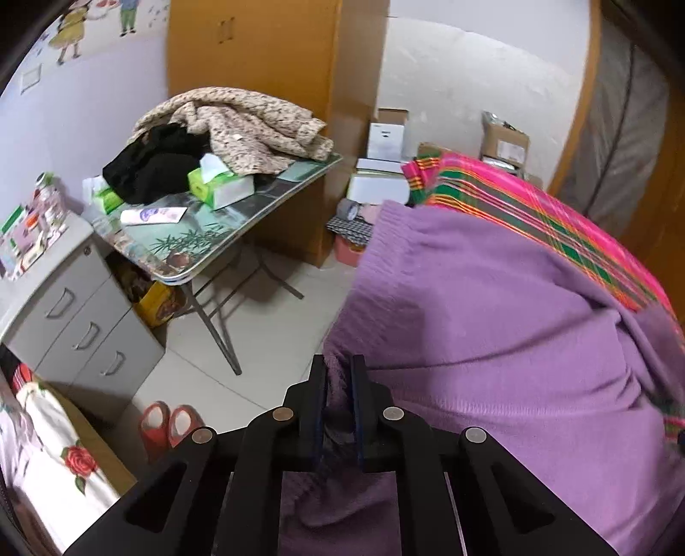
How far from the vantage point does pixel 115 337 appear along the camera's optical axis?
585 mm

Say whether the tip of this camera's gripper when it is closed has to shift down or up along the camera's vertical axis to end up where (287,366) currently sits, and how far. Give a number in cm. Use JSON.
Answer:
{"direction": "down", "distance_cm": 21.3}

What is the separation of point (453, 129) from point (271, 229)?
98.5cm

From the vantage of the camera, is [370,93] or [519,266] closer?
[519,266]

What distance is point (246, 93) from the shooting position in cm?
45.2

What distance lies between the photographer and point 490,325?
141 millimetres

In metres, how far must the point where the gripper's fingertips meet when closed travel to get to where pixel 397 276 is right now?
0.07

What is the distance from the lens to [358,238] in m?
1.03

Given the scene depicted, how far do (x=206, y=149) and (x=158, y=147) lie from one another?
0.12 meters

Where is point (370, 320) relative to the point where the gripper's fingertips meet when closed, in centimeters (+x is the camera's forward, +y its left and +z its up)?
(0.8, -1.6, 2.1)

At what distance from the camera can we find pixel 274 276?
1.02 meters

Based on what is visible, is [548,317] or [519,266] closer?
[548,317]

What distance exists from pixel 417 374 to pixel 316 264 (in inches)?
42.83

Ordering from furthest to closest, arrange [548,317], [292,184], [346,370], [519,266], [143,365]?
1. [143,365]
2. [292,184]
3. [519,266]
4. [548,317]
5. [346,370]

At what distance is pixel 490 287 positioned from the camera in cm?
16.8

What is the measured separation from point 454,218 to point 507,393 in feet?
0.48

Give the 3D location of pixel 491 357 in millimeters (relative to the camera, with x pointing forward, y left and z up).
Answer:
(127, -83, -35)

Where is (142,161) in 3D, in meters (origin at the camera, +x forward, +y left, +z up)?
(0.399, 0.432, 0.289)

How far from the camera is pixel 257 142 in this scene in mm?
533

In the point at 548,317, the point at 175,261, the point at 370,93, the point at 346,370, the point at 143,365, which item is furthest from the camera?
the point at 370,93

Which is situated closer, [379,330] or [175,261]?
[379,330]

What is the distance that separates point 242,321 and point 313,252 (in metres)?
0.42

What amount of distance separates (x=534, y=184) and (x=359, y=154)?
31.65 inches

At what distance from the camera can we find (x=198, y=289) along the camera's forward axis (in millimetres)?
1018

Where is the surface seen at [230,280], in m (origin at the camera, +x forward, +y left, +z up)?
(1.085, 0.484, 0.061)

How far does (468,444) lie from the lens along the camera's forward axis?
60 mm

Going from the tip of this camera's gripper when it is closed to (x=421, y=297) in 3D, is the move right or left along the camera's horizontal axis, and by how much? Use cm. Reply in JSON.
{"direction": "right", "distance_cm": 4.9}
